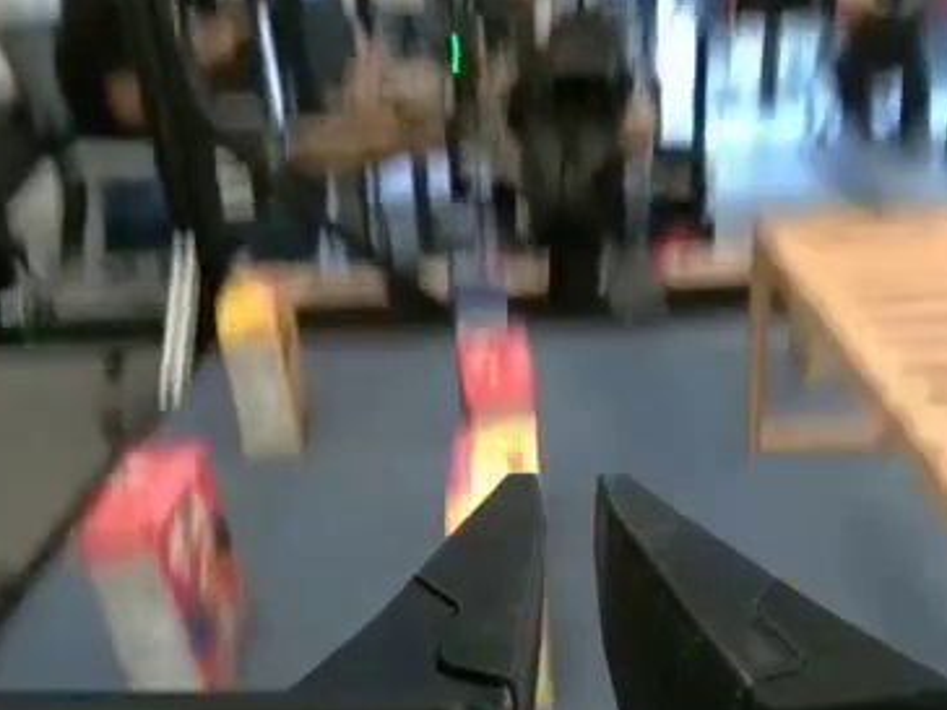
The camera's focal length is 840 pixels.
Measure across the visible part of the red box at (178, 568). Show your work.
Real size ≈ 7.6 cm
Edges: (98, 590), (236, 553)
Apparent size = √((236 - 98)² + (590 - 553)²) = 143 px
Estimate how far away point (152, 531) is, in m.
0.373
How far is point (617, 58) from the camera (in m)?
0.595
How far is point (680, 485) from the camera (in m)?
0.578
